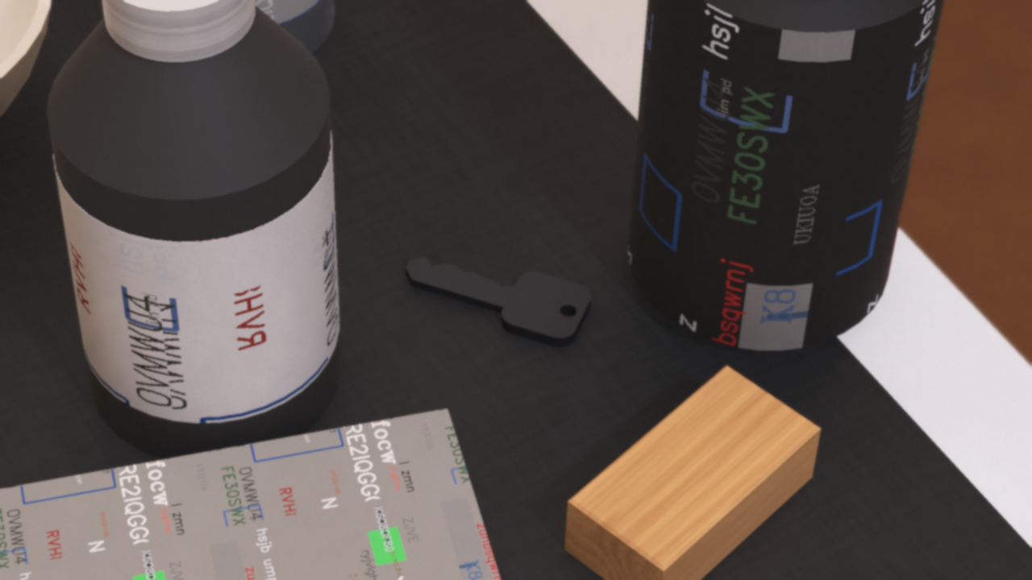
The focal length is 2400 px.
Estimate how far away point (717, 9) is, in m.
0.493
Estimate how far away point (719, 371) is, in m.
0.539
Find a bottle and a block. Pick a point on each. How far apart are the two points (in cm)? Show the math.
Bottle: at (199, 224), depth ~ 48.4 cm
Block: at (692, 485), depth ~ 51.6 cm
Difference across the image ~ 11.6 cm
Depth difference = 51.6 - 48.4 = 3.2 cm
Straight-line distance = sqrt(difference across the image**2 + depth difference**2) = sqrt(11.6**2 + 3.2**2) = 12.0 cm
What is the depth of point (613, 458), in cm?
54.4
